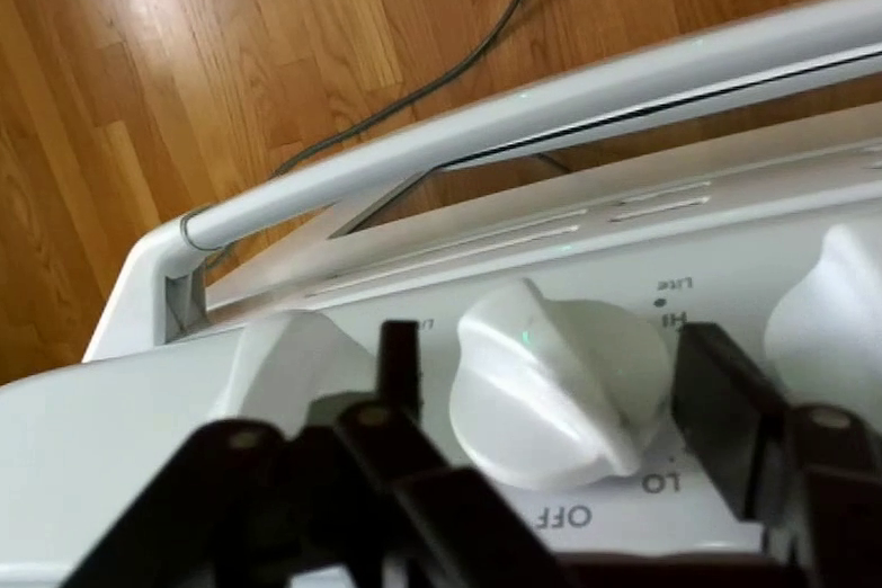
To fit around the stove knob @ (564, 372), the fingers should spread 46 mm.
Seen from the camera, the stove knob @ (564, 372) lies at a depth of 171 mm.
